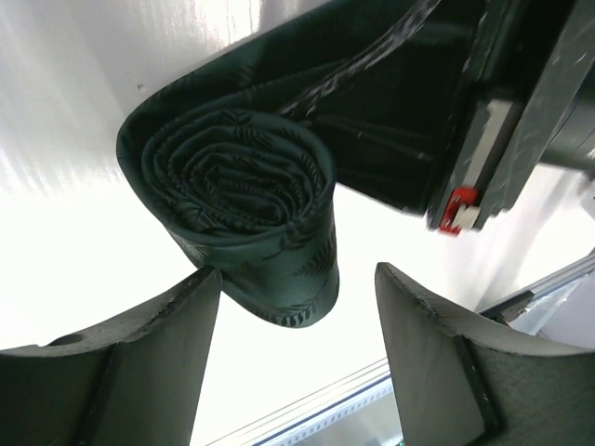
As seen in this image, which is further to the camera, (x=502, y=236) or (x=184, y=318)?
(x=502, y=236)

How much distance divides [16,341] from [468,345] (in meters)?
0.220

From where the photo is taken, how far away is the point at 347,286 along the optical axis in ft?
1.009

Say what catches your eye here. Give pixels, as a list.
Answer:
- dark green tie (241,200)

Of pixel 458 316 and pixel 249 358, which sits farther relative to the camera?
pixel 249 358

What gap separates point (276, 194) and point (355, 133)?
3.9 cm

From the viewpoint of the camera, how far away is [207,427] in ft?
1.185

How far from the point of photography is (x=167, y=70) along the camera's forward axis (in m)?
0.140

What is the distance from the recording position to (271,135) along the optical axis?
0.460ft

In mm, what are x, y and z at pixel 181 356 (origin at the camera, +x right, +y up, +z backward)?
(-33, -36, -99)

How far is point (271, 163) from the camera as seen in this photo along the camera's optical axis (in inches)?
5.51

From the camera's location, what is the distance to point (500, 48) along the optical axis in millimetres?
100

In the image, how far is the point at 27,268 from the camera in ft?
0.544

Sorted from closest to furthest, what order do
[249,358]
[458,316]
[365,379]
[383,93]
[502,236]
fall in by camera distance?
[458,316], [383,93], [249,358], [502,236], [365,379]

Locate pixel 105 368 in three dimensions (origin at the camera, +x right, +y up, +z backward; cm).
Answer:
(-3.3, -2.4, -6.2)

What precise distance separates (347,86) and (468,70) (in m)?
0.043

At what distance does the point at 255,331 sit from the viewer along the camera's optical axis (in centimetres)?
28.7

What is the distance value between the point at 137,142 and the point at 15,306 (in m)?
0.109
